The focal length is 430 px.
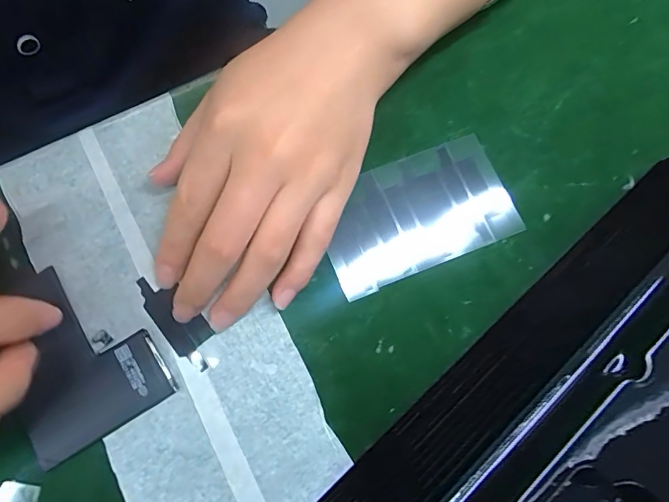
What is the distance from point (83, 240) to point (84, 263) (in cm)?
1.2

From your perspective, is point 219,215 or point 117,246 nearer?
point 219,215

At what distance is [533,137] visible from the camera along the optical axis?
0.759ft

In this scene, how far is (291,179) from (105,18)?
0.509ft

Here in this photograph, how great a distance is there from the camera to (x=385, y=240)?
21.1cm

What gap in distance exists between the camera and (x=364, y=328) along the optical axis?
204mm

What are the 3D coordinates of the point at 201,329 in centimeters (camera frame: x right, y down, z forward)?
(-6.1, 3.6, 19.5)

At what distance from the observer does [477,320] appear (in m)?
0.21

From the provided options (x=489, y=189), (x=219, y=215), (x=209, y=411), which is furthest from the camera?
(x=489, y=189)

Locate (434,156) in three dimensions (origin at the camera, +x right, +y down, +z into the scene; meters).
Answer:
(0.050, -0.048, 0.225)

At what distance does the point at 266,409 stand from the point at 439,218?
0.12m

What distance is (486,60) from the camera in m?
0.25

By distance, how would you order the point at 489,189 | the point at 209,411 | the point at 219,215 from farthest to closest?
the point at 489,189, the point at 209,411, the point at 219,215

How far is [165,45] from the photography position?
0.836 ft

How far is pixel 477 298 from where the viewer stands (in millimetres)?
214

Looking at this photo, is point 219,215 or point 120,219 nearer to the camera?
point 219,215

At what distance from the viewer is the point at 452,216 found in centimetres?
22.0

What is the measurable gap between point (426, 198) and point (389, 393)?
0.09 m

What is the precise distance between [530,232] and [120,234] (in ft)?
0.65

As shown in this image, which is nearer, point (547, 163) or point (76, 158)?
point (76, 158)

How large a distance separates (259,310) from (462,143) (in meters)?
0.13

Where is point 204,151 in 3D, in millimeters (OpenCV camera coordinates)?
(-53, -40, 168)

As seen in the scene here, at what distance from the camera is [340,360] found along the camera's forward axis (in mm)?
200
